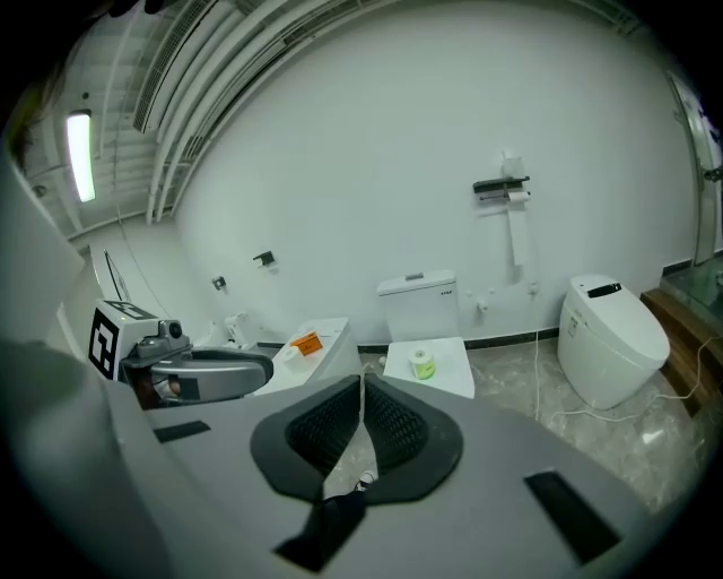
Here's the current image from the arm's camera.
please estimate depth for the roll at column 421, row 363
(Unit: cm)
~58.7 cm
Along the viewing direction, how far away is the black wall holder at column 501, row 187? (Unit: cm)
~65.7 cm
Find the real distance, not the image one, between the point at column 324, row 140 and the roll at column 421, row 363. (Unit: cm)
~137.1 cm
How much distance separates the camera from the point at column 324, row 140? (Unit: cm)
~89.8 cm
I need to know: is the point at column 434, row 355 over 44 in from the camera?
no
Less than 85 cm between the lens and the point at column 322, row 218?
no
